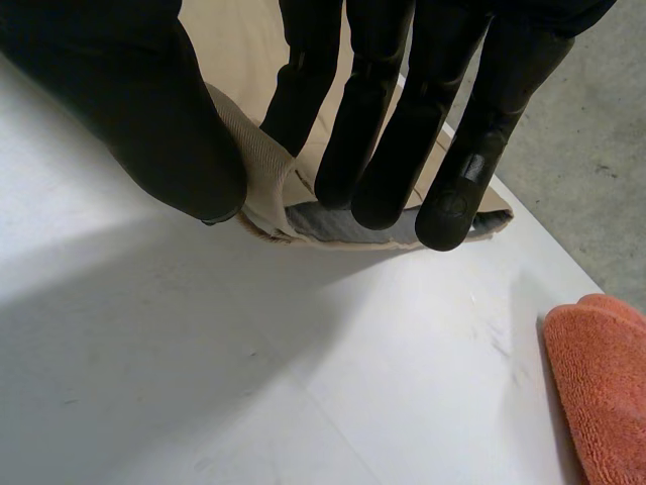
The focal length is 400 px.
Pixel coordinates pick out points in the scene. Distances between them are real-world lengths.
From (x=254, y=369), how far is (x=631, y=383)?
0.830 ft

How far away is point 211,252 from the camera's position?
0.178 metres

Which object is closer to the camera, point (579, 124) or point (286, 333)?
point (286, 333)

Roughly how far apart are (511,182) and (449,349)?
0.444m

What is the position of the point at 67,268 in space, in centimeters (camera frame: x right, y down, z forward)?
(-8.6, 1.0, 13.5)

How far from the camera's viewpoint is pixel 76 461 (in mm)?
107

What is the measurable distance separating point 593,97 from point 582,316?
14.11 inches

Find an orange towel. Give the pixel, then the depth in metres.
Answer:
(600, 374), 0.261 metres

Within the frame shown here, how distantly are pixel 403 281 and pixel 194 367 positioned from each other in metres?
0.153

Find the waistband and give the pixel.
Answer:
[273, 196]

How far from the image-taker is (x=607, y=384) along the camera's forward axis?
10.00 inches

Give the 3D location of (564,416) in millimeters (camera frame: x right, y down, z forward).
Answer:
(172, 125, 276)

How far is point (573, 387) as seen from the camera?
262 millimetres

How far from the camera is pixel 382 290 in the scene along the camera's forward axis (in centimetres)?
23.7

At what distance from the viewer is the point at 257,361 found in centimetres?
15.8

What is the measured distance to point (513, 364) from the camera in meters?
0.277

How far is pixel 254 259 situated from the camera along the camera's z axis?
19.1 centimetres

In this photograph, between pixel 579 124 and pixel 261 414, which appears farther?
pixel 579 124

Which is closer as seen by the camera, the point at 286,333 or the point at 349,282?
the point at 286,333
